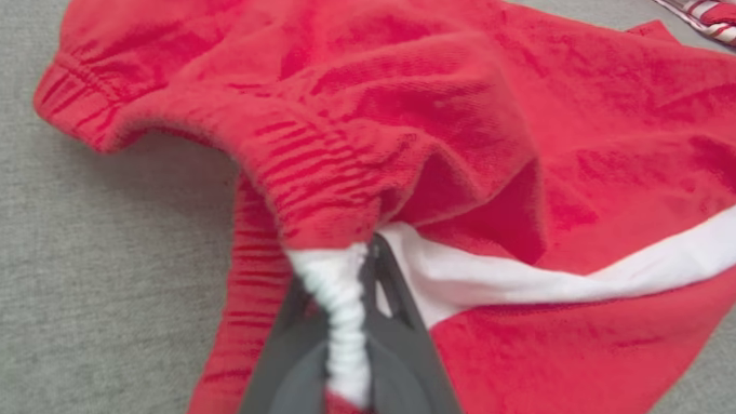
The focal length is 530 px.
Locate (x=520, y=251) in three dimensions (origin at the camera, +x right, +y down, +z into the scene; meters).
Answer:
(0.045, 0.013, 0.159)

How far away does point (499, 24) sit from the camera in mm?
249

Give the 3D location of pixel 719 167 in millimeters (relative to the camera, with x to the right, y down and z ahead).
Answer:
(135, -15, 204)

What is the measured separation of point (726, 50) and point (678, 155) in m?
0.20

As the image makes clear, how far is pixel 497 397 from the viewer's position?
0.14 metres

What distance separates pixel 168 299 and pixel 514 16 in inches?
7.86

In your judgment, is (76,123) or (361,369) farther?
(76,123)

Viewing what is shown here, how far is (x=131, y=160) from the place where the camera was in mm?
161

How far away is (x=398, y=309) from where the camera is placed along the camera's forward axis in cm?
8.3

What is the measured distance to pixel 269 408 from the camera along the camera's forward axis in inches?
2.51

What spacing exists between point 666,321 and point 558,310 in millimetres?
39

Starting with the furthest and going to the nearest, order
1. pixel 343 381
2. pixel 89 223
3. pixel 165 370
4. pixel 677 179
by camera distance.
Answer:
pixel 677 179 > pixel 89 223 > pixel 165 370 > pixel 343 381

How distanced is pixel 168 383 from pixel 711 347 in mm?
165

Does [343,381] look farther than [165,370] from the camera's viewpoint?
No

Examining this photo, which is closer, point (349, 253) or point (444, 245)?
point (349, 253)

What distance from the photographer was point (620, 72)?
0.23m

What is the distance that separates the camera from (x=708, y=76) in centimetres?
22.9

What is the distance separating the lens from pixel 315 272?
80 millimetres

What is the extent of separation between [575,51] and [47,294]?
0.22m

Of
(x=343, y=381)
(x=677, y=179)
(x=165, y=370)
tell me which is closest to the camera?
(x=343, y=381)

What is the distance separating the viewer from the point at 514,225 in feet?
0.50

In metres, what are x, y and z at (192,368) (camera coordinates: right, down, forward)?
(-0.042, 0.038, 0.125)

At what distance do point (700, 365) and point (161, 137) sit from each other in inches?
7.27
